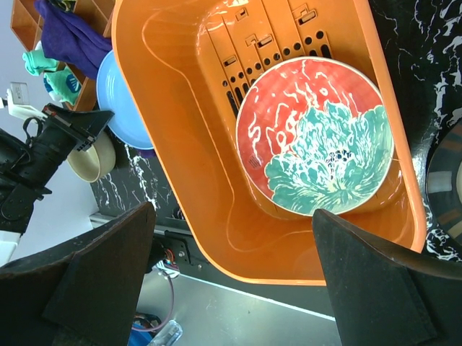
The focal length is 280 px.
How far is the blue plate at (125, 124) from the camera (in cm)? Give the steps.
Physical size: about 16.7 cm
Edges: (100, 65), (135, 147)
Apparent size = sqrt((135 - 100)^2 + (147 - 65)^2) = 89 px
Depth = focal length * physical size / apparent size = 280 * 16.7 / 89 = 52.5 cm
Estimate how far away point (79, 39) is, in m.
0.521
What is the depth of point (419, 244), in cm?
24.1
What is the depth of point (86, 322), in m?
0.082
